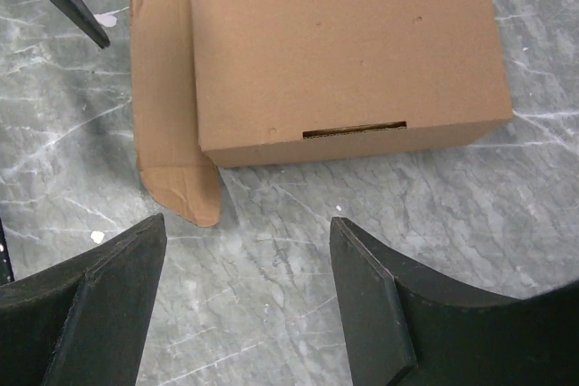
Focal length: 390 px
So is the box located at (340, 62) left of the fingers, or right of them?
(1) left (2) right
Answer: (2) right
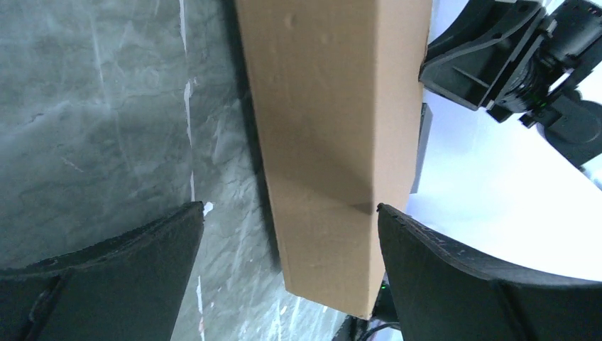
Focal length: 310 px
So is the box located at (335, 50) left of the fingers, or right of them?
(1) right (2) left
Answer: (1) right
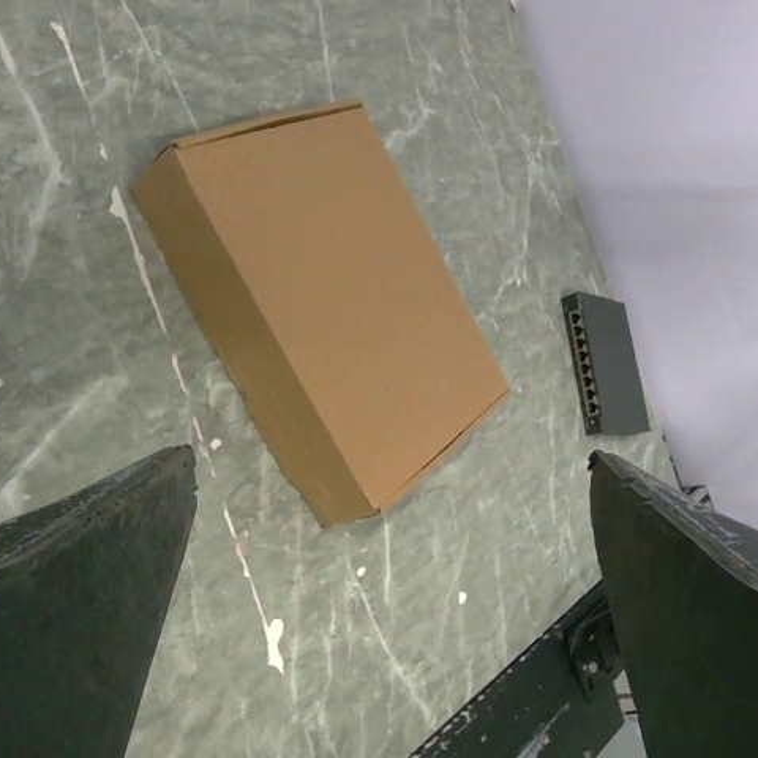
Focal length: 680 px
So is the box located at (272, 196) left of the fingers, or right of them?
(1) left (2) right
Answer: (1) left
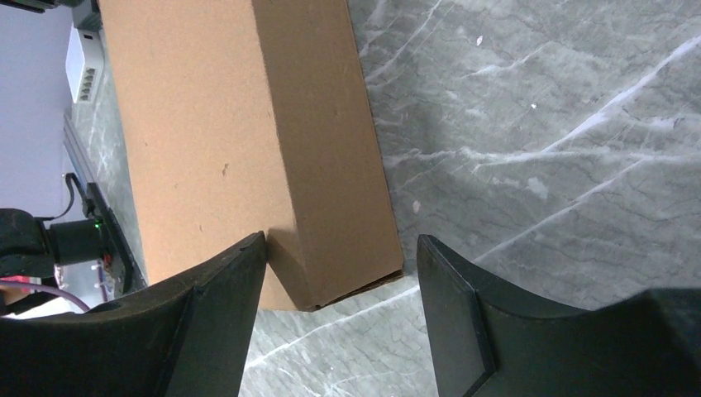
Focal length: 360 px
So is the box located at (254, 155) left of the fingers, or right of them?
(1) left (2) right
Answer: (1) left
